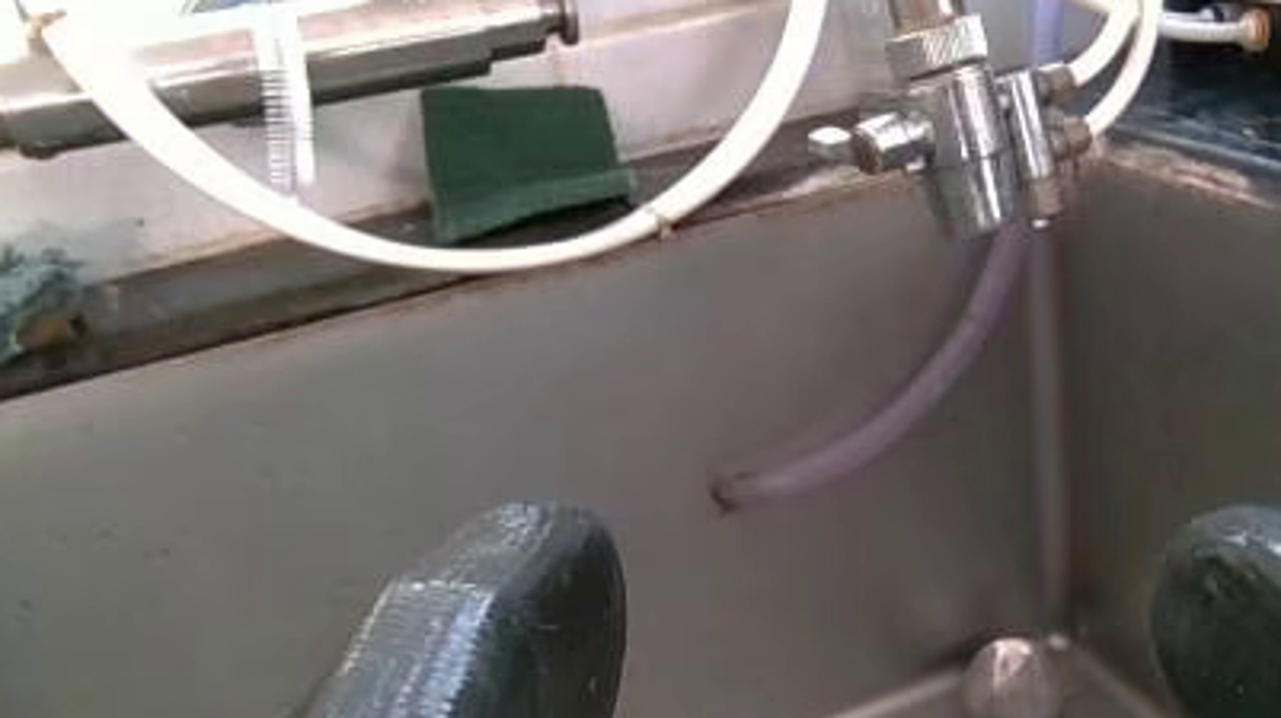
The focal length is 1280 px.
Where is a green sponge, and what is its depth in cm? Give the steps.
Location: (512, 154)
Edges: (430, 166), (614, 143)
Span in the image = √((614 - 430)² + (166 - 143)²) = 185 px
Real span ≈ 6.0 cm
Distance = focal length × real span / span in the image = 1280 × 6.0 / 185 = 41.5 cm
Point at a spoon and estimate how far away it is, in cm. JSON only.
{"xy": [1011, 681], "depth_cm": 49.2}
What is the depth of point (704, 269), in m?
0.42
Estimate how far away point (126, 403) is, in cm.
36.1
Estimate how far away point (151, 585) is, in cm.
38.1
